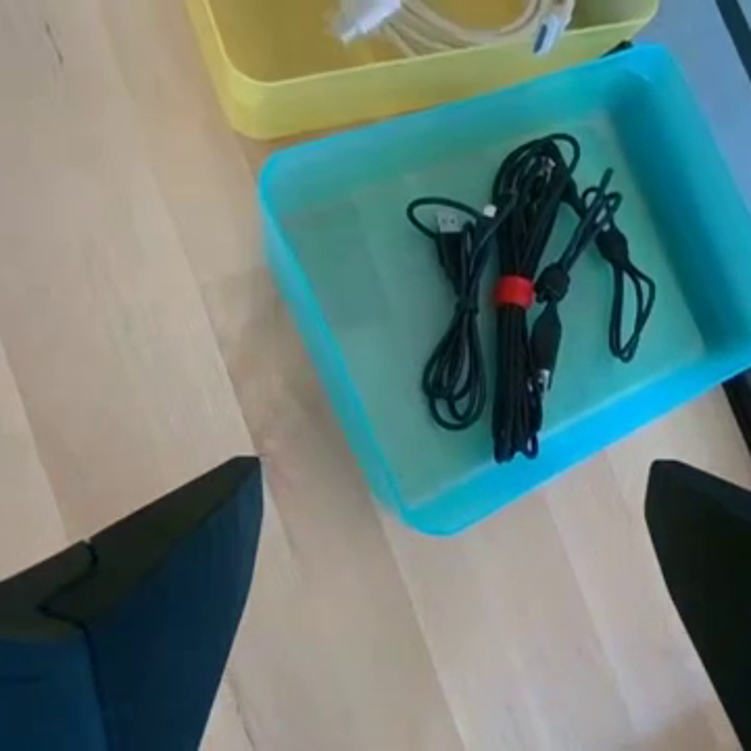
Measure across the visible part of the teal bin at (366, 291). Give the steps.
Physical span ≈ 19.4 cm
Edge pixels: (440, 106), (606, 445)
Span in pixels = √((606 - 440)² + (445 - 106)²) = 377 px
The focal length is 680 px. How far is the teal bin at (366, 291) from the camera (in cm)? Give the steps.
Depth = focal length · physical span / span in pixels = 680 · 19.4 / 377 = 35.0 cm
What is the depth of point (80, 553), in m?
0.07
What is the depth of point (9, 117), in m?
0.33
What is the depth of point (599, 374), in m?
0.40
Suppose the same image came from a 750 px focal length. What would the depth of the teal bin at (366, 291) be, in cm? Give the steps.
Depth = focal length · physical span / span in pixels = 750 · 19.4 / 377 = 38.6 cm
